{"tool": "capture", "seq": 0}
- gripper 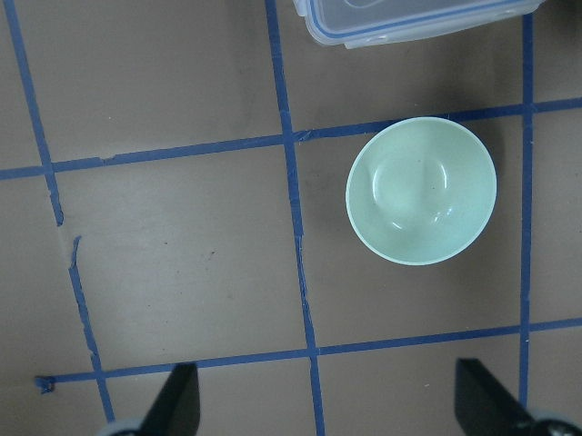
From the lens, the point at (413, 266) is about 18.0in away.
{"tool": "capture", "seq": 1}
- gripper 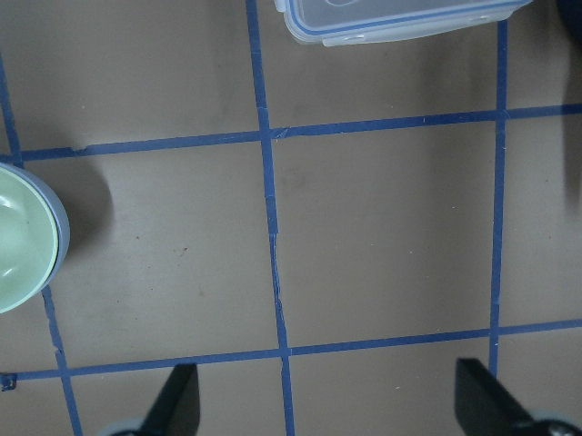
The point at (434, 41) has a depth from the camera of 16.0in.
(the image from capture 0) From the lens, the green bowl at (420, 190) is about 17.0in away.
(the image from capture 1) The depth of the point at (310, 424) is 19.7in.
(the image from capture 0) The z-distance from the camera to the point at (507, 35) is 15.8in.
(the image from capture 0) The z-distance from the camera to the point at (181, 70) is 16.1in.
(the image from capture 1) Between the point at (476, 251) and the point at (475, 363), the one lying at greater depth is the point at (476, 251).
